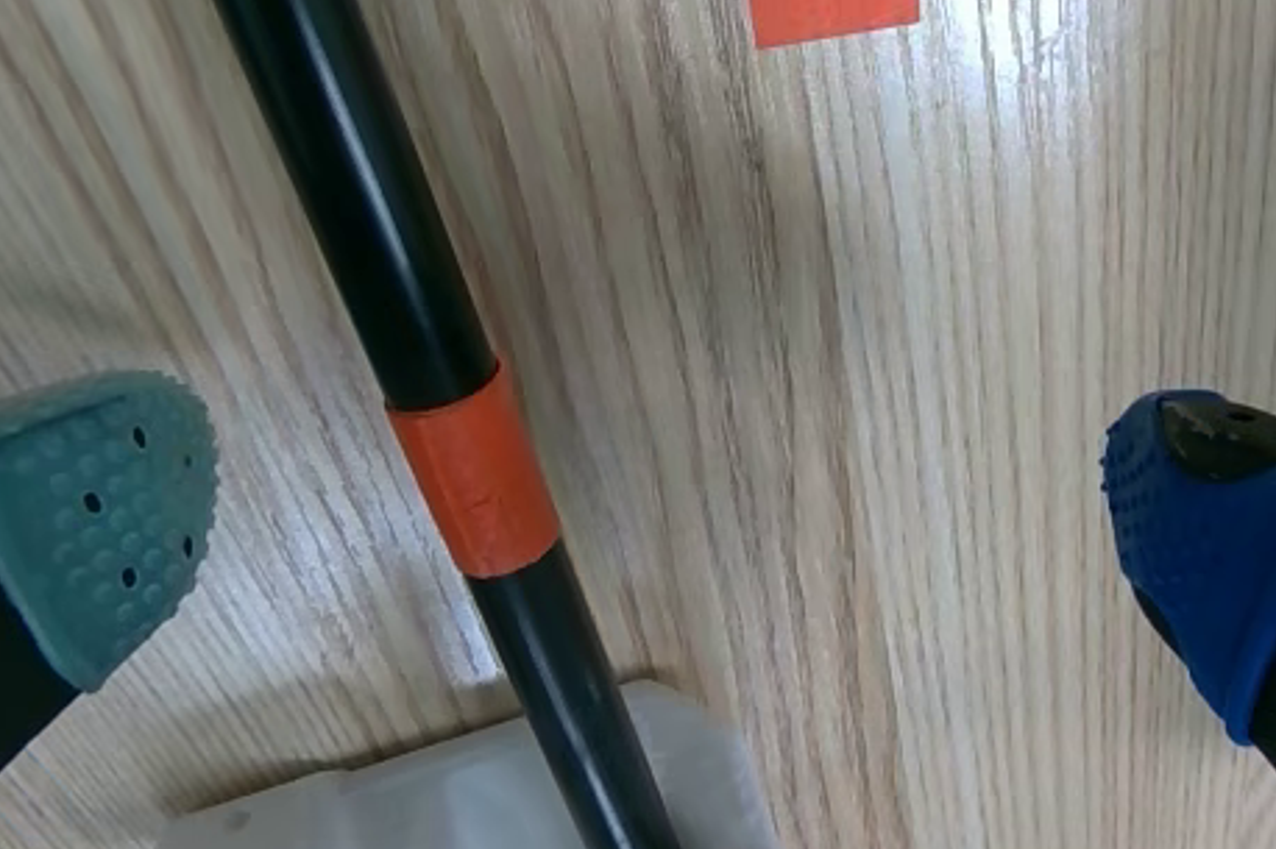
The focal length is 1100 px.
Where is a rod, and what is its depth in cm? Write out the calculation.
Pixel: (380, 313)
Edges: (374, 370), (483, 327)
Span in pixels = √((483 - 374)² + (370 - 327)²) = 117 px
Actual span ≈ 1.1 cm
Depth = focal length × actual span / span in pixels = 1100 × 1.1 / 117 = 10.3 cm
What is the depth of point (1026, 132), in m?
0.139
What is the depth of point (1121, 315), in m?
0.159
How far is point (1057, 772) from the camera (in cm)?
21.5
